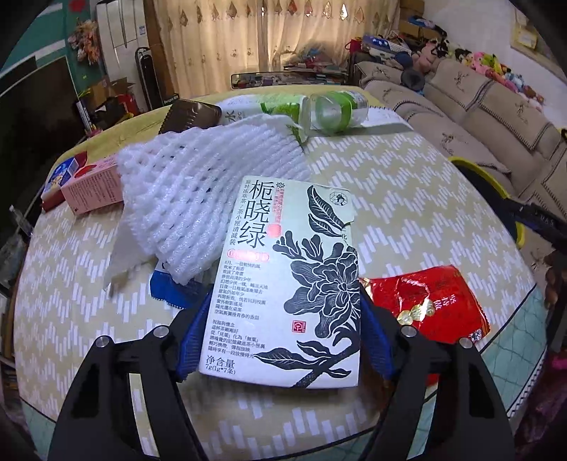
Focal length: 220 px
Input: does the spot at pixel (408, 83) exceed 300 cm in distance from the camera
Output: No
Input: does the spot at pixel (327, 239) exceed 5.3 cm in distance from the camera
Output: Yes
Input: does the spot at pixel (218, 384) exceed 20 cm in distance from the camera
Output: No
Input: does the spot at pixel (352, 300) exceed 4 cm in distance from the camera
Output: Yes
